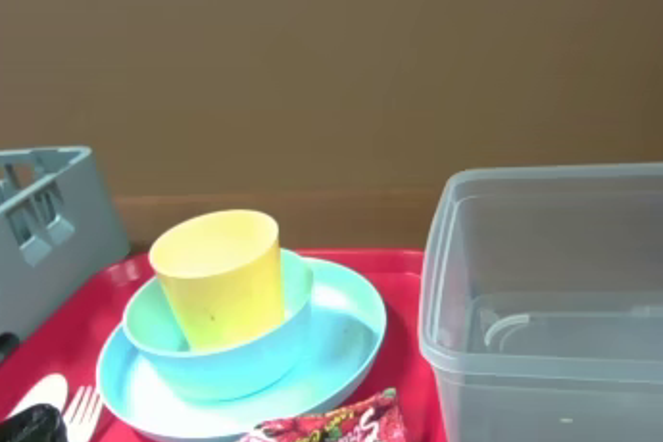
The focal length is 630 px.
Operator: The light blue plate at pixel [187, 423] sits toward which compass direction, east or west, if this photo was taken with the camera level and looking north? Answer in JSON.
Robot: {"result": "west"}
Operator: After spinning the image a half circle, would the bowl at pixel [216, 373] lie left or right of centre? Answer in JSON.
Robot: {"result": "right"}
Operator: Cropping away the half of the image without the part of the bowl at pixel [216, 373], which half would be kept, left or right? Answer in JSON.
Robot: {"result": "left"}
